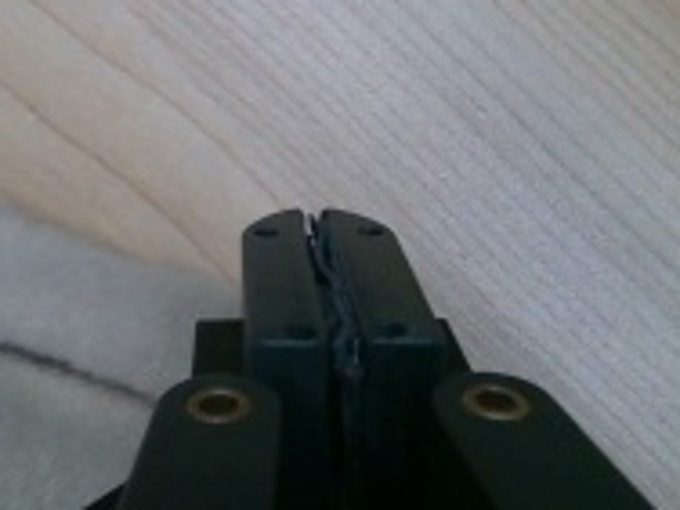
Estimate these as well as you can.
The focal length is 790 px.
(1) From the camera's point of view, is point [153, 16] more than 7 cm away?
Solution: Yep
